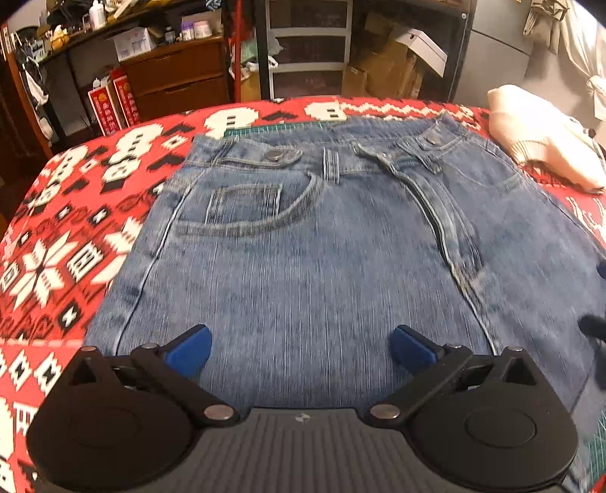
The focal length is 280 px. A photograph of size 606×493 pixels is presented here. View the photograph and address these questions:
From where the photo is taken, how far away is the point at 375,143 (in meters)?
0.253

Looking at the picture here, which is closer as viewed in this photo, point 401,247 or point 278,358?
point 278,358

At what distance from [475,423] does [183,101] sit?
1466 mm

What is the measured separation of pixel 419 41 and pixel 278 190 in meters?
1.299

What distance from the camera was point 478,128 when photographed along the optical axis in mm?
334

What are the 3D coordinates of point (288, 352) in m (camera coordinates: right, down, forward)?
(-0.008, 0.047, 0.145)

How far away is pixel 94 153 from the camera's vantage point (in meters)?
0.292

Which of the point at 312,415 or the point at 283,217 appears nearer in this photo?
the point at 312,415

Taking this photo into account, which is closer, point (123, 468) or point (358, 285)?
point (123, 468)

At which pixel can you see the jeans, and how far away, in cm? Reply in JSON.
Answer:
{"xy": [303, 265], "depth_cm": 17.4}

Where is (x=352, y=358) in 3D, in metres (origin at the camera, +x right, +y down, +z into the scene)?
(0.026, 0.050, 0.143)

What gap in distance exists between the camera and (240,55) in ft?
3.171

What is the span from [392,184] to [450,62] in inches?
54.40

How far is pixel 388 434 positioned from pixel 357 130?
0.289 m

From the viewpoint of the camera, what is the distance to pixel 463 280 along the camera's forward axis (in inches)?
6.51

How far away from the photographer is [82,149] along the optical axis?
304 millimetres

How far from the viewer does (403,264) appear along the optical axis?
0.175m

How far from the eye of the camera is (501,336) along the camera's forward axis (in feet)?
0.470
